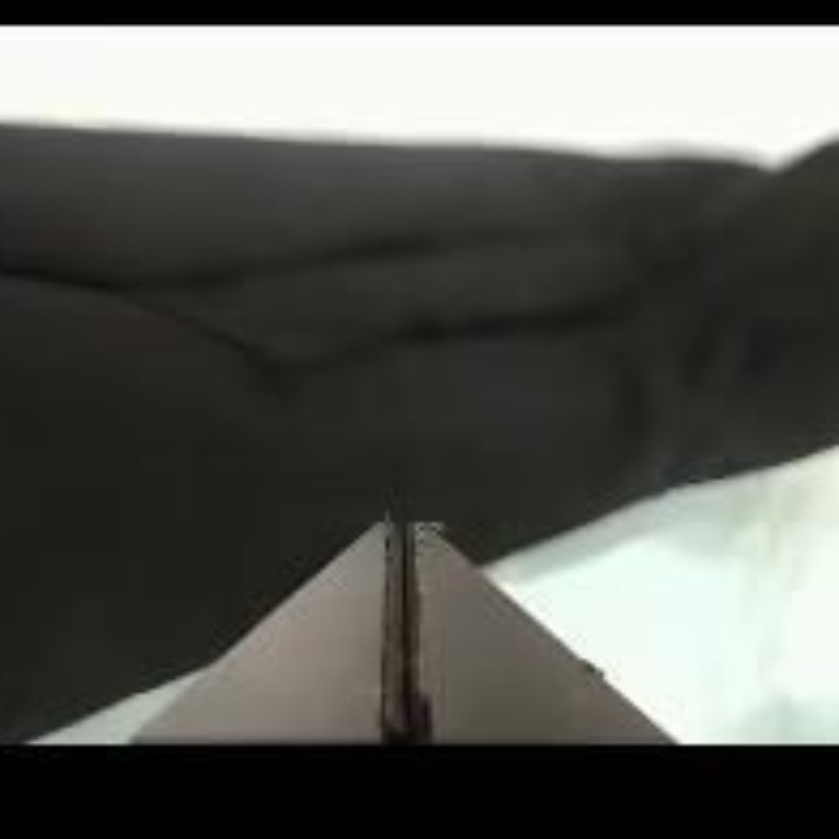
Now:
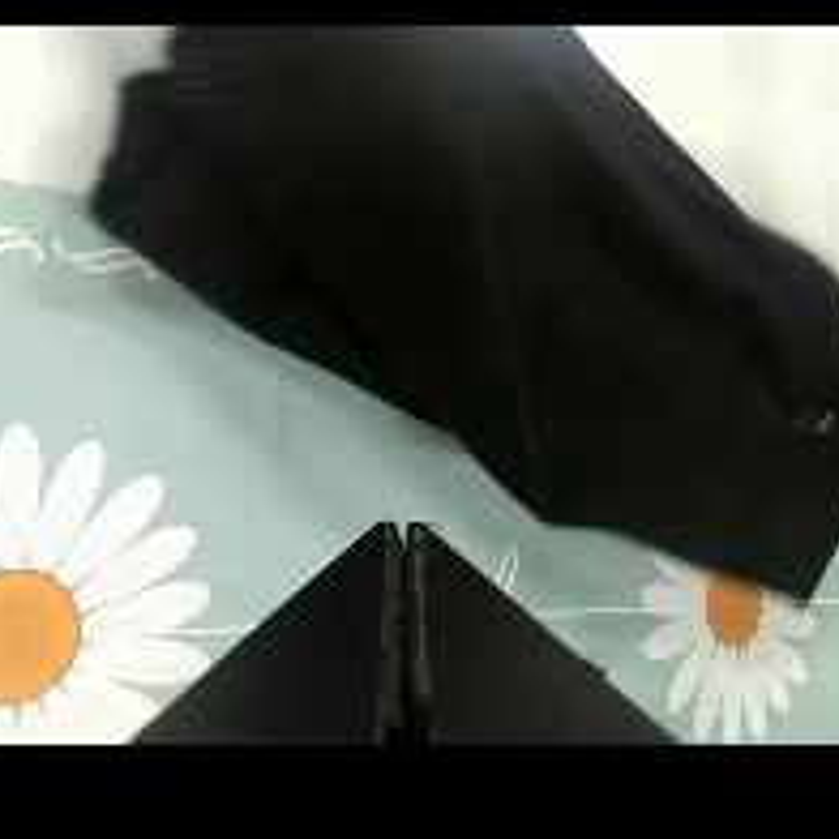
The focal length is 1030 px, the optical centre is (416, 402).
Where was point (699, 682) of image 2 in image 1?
out of view
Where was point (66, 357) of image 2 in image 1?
out of view
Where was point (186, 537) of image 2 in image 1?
out of view
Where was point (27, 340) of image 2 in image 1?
out of view
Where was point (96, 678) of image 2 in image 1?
out of view
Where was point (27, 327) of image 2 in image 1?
out of view
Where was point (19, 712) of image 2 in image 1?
out of view
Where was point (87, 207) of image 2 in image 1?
out of view
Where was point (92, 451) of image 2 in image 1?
out of view
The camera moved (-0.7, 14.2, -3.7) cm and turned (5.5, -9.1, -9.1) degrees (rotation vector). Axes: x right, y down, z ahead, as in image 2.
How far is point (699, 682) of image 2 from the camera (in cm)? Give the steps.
Match in image 1: out of view, so can't triangulate
Depth by eye ≈ 44.5 cm
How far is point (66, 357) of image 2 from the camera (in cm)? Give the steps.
Match in image 1: out of view, so can't triangulate
Depth by eye ≈ 30.7 cm
